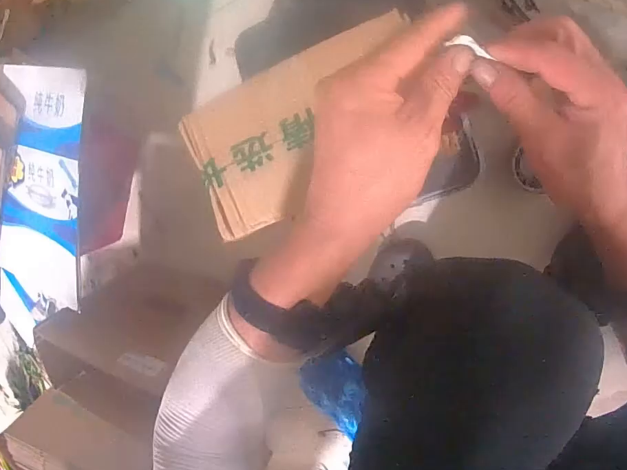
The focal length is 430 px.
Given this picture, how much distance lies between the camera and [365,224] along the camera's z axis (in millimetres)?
227

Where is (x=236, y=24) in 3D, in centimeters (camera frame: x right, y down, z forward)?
(-15.1, -37.3, 69.2)

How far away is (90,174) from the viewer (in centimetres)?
85.5

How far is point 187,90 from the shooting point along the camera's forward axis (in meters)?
0.749

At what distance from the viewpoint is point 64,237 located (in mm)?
581

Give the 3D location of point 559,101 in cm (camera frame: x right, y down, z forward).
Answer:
(13.2, -7.1, 19.3)

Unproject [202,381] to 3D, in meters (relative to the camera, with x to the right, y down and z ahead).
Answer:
(-0.081, 0.104, 0.280)

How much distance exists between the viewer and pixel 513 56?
0.645ft

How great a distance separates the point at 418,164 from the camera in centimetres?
21.8

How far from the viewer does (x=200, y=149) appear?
1.473 feet

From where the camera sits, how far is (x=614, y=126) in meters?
0.177

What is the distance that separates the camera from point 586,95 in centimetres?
18.1
